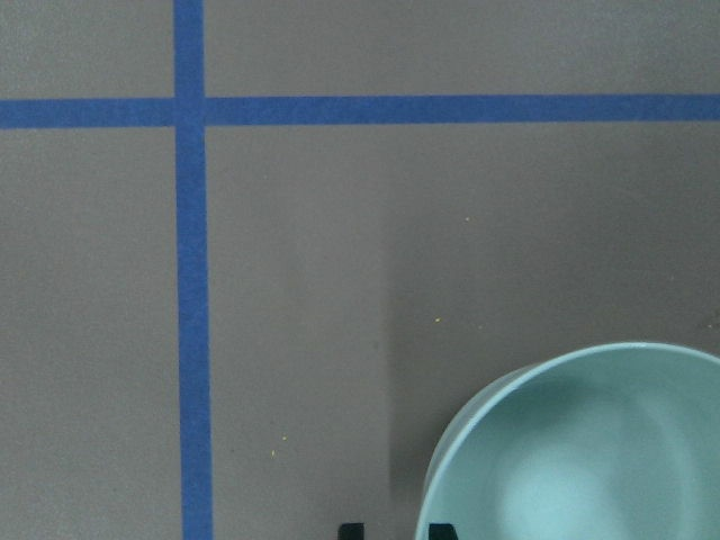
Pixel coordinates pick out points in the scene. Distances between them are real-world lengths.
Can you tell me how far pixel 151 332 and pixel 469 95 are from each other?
142 mm

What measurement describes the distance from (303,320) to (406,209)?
5.4cm

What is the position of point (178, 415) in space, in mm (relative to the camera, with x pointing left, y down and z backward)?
(63, 50, -182)

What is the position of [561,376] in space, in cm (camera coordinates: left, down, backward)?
(-7.2, 3.7, -18.6)

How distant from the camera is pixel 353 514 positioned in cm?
18.5

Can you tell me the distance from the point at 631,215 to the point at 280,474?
159 millimetres

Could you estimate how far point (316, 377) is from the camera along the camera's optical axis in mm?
185

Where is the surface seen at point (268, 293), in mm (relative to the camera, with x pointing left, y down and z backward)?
(32, 7, -185)

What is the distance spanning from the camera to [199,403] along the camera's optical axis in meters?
0.182

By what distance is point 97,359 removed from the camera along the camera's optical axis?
7.09 inches

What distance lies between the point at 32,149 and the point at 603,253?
207mm

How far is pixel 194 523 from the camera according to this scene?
181 millimetres

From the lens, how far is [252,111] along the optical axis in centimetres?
18.6

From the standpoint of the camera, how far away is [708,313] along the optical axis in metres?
0.197

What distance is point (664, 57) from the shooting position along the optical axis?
198 millimetres

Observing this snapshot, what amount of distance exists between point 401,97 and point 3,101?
13.9 centimetres

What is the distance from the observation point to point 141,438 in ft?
0.592
